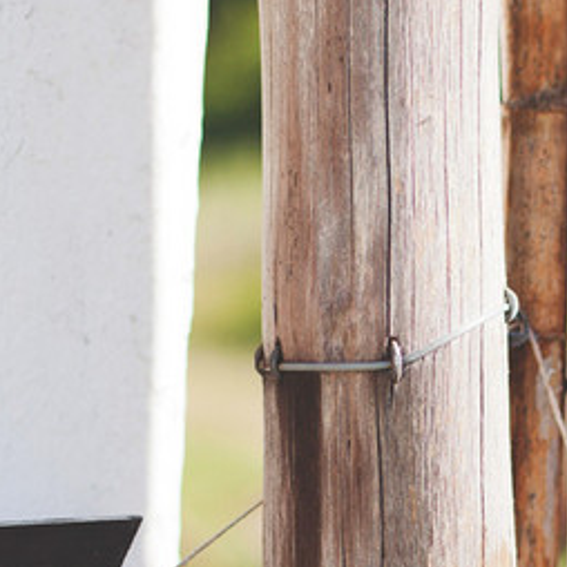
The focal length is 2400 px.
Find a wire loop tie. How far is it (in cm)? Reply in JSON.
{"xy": [389, 353], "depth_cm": 87.0}
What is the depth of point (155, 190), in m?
0.961
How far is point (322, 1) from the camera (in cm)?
87.1
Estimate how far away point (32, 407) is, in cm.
93.6
